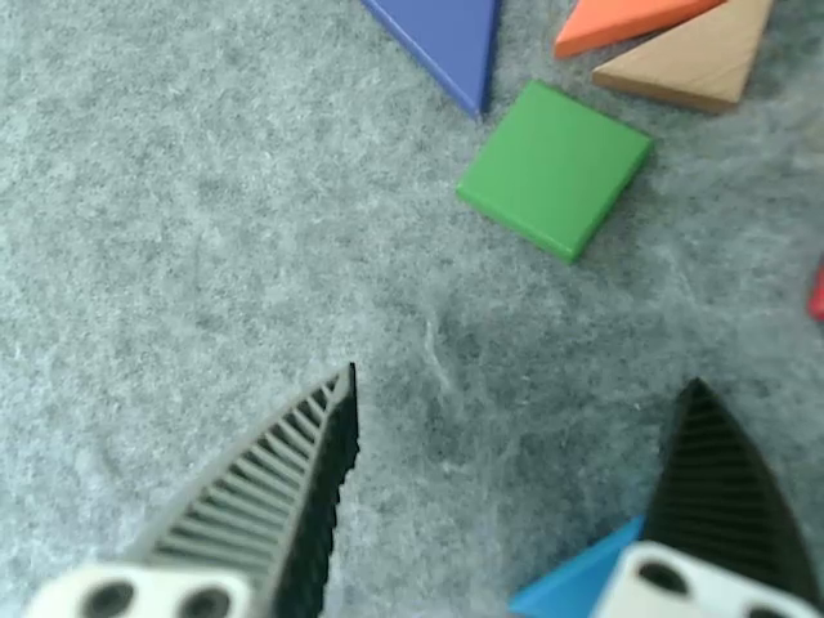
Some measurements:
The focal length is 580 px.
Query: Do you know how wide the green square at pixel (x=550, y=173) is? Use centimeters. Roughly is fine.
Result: 3 cm
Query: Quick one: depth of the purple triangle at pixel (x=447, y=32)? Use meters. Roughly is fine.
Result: 0.16 m
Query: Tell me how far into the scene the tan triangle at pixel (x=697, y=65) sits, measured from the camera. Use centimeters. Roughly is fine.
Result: 14 cm
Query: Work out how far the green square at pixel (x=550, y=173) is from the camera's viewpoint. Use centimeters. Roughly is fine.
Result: 14 cm
